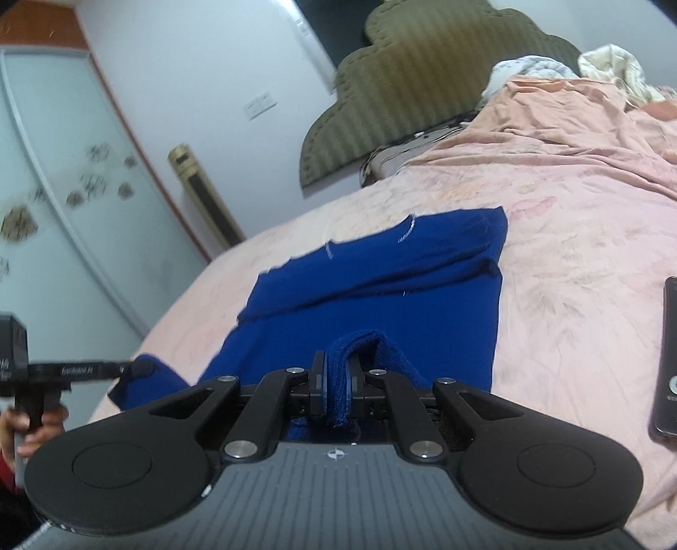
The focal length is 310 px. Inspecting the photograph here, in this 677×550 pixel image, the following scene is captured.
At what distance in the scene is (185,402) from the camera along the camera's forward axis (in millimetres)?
74

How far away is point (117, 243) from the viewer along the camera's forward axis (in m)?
1.182

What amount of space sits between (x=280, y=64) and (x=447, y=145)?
3.852 ft

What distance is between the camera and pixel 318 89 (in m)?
1.454

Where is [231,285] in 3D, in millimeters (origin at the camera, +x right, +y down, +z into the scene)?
(-251, 8, 745)

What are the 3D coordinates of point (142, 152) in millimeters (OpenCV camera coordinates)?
(-1173, -793, 1549)

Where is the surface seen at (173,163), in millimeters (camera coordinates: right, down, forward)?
(-808, -598, 1361)

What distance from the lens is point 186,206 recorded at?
1.715 meters

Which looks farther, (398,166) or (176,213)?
(176,213)

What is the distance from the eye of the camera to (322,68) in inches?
55.35

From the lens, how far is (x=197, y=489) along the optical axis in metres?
0.042

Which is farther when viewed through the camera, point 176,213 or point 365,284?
point 176,213

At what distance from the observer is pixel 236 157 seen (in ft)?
5.254

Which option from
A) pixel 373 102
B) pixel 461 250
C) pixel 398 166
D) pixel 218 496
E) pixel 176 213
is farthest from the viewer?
pixel 176 213

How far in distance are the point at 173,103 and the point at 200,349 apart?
5.315 ft

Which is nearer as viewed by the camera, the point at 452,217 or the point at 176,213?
the point at 452,217

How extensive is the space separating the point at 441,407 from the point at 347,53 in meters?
1.823

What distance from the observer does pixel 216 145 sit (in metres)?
1.567

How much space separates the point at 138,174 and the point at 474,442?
194.7cm

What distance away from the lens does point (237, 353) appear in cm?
44.4

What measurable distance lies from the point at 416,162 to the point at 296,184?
0.991 m

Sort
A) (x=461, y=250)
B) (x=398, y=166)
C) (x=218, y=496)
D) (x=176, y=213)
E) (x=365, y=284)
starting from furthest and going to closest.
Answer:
(x=176, y=213) → (x=398, y=166) → (x=365, y=284) → (x=461, y=250) → (x=218, y=496)

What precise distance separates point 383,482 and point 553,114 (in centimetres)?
83.9
